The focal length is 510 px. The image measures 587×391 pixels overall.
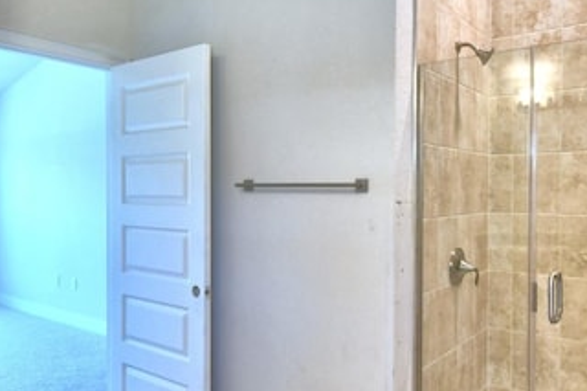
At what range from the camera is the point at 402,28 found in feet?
6.24

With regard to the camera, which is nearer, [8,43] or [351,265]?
[351,265]

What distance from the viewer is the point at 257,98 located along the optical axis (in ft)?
7.50

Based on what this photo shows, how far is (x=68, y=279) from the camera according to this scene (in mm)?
5487

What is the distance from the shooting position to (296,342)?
2169 millimetres

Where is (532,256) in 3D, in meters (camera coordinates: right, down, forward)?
(1.08, 0.27, 2.20)

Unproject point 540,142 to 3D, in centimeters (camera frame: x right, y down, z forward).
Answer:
(119, -26, 237)

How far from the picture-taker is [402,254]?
193 cm

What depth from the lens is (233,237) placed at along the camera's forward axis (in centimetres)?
240

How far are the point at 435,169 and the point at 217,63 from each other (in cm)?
114

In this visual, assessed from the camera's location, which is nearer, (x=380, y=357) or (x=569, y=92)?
(x=380, y=357)

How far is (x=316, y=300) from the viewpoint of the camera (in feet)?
6.89

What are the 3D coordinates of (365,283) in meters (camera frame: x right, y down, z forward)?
(0.29, 0.34, 1.95)

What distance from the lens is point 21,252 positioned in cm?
615

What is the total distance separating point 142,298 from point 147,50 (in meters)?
1.30

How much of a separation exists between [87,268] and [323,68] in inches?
159

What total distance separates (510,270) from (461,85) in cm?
99

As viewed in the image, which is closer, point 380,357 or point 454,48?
point 380,357

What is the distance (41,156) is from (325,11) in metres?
4.76

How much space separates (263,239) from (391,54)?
97 cm

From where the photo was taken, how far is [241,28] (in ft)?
7.69
